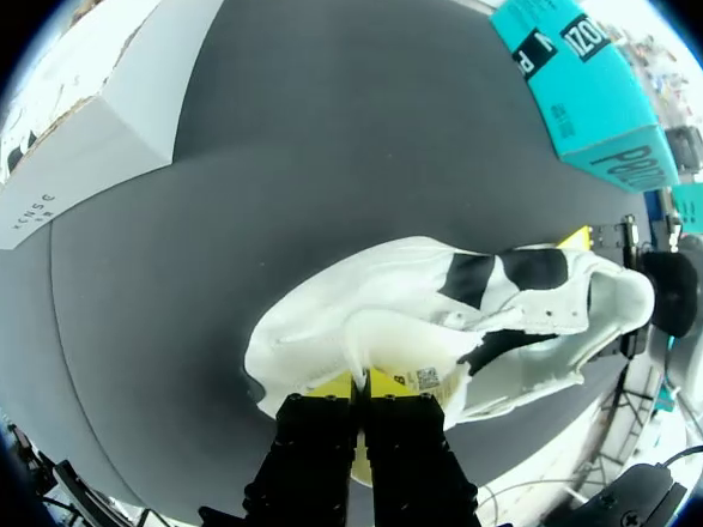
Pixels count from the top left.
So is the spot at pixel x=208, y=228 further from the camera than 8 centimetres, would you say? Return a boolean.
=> True
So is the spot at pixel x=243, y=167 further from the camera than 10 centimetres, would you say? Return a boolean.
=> True
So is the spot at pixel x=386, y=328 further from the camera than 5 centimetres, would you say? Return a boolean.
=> True
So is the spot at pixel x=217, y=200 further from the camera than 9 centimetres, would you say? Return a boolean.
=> True
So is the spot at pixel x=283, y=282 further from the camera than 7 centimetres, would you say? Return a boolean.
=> True
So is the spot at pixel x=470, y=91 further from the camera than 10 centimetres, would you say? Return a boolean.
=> True
